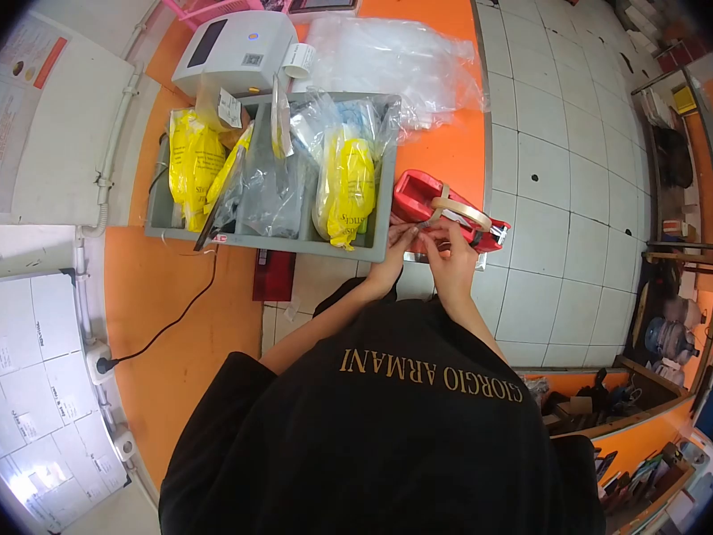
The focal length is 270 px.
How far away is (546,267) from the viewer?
1.327m

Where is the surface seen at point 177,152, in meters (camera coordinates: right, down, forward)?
(-0.300, -0.193, 0.356)

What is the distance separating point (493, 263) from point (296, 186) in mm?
1245

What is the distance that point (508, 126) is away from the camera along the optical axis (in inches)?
49.45

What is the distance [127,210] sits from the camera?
39.8 cm

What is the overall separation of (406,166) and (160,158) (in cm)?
52.3

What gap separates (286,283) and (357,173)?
112.1 cm

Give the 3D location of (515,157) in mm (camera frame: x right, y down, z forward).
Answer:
(909, -633, 1281)

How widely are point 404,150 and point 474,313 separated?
1.062 ft

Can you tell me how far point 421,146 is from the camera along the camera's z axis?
482 mm

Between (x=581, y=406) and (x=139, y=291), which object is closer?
(x=139, y=291)

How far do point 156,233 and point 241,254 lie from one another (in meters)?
0.686

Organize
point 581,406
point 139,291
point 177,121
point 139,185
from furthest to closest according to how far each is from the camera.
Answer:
point 581,406 > point 139,291 > point 139,185 > point 177,121

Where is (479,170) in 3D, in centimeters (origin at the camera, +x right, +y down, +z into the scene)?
(23.9, -19.0, 47.2)

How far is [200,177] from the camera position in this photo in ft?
1.208

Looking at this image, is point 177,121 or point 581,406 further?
point 581,406

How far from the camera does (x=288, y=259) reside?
1438mm

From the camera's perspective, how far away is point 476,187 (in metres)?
0.475

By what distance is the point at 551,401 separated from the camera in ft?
3.491

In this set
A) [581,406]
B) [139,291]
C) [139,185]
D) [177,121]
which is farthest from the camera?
[581,406]

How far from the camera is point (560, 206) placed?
4.246 feet

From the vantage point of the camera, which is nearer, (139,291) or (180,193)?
(180,193)

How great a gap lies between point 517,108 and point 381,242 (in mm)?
1568
